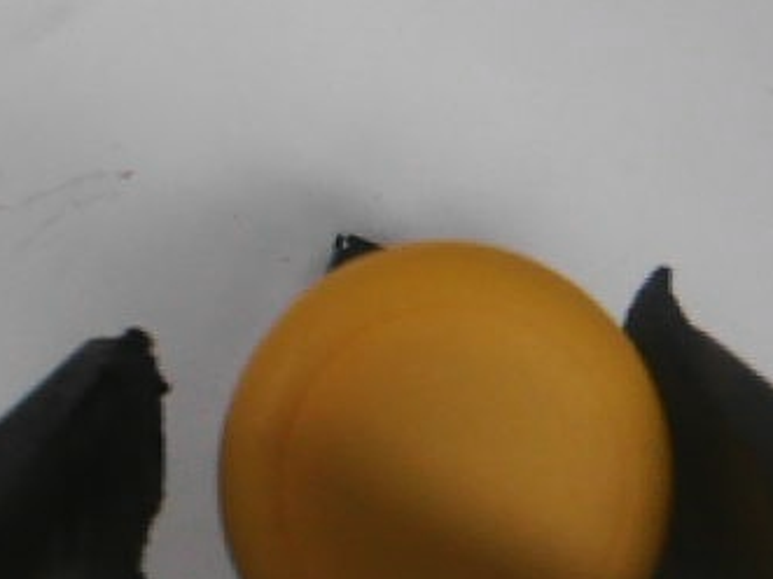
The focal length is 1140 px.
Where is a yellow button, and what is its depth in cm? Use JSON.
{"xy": [447, 463], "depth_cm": 9.5}
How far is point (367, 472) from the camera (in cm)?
9.5
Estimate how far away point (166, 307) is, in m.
0.169
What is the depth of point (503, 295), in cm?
9.8
